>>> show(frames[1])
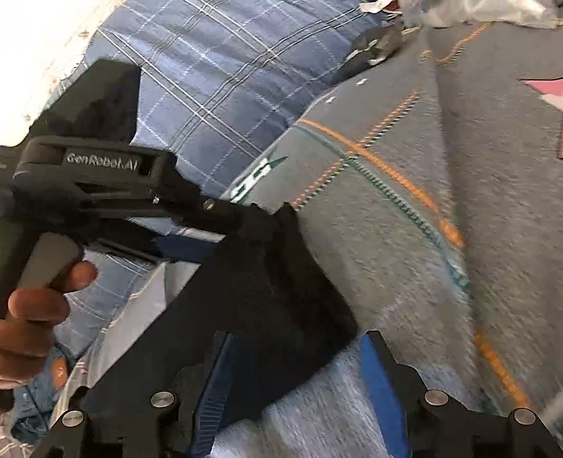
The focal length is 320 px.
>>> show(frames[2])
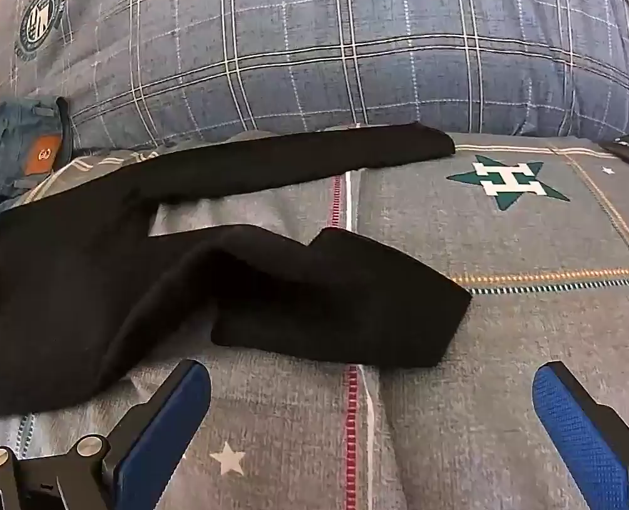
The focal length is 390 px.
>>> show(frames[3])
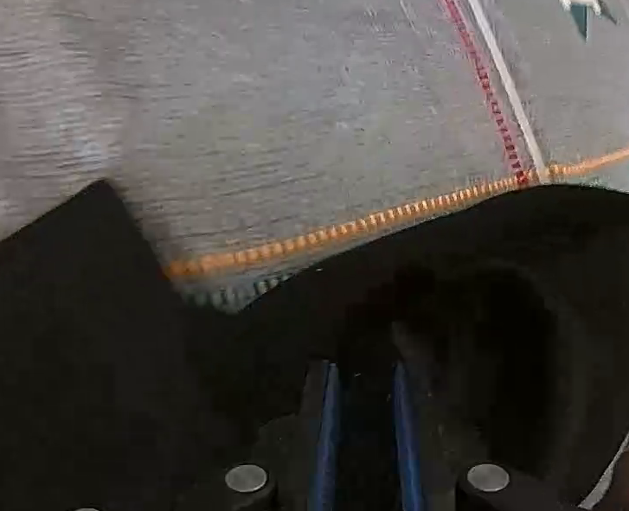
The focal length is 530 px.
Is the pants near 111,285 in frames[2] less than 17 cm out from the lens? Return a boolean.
false
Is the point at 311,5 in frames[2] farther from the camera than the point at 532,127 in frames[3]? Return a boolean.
true
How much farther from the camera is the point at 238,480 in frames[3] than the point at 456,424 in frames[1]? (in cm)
2.2 cm
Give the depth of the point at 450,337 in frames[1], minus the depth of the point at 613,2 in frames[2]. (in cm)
-24.2 cm
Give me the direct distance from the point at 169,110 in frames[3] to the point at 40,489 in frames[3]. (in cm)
10.7 cm
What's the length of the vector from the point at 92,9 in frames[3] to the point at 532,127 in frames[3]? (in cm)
19.7 cm
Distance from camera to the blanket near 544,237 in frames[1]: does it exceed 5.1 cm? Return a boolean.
true
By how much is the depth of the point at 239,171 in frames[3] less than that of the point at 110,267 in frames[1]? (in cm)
41.6 cm
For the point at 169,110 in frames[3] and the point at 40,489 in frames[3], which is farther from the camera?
the point at 169,110 in frames[3]
